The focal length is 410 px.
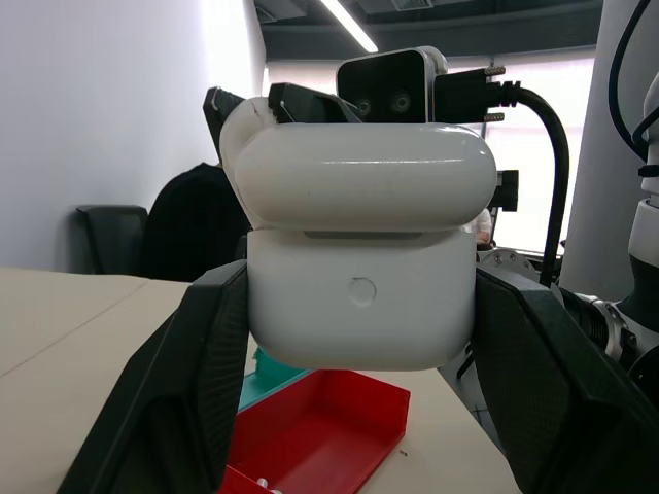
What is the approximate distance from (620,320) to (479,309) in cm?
26.2

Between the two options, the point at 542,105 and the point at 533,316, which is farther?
the point at 542,105

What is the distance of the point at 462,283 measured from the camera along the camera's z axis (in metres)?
0.086

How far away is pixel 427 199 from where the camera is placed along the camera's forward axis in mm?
76

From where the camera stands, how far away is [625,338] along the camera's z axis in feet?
0.891

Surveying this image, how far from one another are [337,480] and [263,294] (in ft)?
0.760

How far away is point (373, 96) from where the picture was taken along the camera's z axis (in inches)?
7.70

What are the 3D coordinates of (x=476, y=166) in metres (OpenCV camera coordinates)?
(0.028, -0.015, 0.075)

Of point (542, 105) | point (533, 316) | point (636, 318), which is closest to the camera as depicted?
point (533, 316)

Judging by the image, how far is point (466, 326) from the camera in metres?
0.086

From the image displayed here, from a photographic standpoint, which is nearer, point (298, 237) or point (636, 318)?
point (298, 237)

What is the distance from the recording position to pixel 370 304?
8.6 cm

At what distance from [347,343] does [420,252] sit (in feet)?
0.080

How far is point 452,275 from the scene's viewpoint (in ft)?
0.280

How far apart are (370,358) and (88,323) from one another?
555 mm

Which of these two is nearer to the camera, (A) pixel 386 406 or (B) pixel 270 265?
(B) pixel 270 265

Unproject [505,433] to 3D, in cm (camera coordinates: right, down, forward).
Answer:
(3.3, 3.5, 7.5)

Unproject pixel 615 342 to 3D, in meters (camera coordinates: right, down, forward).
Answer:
(0.193, 0.063, 0.269)

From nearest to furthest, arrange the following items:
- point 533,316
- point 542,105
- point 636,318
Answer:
1. point 533,316
2. point 542,105
3. point 636,318

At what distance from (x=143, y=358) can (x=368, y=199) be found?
4.8cm

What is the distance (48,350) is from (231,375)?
0.469 m

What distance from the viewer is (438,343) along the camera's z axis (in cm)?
8.4

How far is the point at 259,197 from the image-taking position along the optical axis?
7.9 cm
